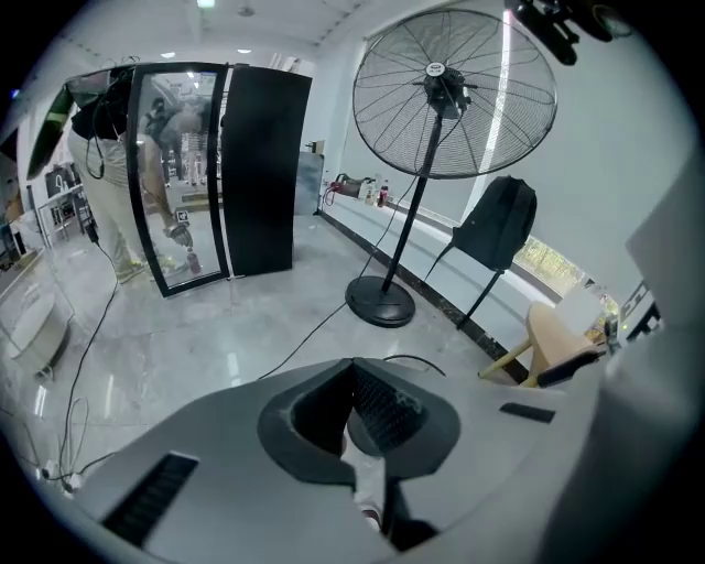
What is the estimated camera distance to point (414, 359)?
2.153 ft

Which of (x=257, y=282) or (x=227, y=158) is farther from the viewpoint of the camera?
(x=257, y=282)

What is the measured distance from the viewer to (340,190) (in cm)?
164.9

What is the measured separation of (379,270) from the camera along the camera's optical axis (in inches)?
48.67

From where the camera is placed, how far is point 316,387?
0.071m

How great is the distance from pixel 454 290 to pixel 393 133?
829mm

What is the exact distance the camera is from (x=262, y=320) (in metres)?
0.669

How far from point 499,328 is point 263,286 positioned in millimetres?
1251

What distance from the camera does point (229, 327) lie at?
59.3cm

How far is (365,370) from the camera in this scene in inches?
3.49

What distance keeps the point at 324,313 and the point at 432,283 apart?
26.47 inches

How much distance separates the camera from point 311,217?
205.2 centimetres

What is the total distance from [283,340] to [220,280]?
21.75 inches

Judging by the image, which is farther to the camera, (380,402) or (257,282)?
(257,282)

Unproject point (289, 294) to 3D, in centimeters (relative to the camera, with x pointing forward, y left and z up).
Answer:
(83.6, 32.3, -7.6)

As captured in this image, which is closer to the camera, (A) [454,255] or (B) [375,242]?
(A) [454,255]

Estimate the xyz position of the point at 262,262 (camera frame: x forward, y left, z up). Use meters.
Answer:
(0.873, 0.498, 0.098)

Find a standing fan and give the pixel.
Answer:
[440,99]
